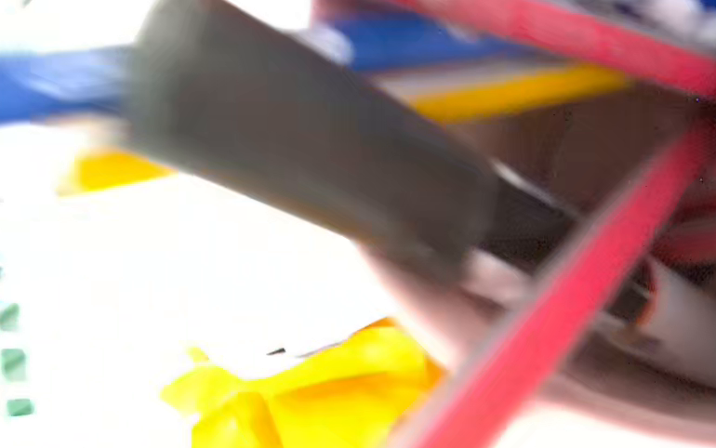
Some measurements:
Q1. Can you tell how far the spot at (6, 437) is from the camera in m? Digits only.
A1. 0.235

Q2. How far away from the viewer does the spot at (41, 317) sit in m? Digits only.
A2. 0.268

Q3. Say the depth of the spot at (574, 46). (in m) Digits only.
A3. 0.080

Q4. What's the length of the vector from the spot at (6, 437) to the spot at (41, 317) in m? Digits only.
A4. 0.052

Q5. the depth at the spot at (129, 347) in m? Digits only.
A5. 0.249

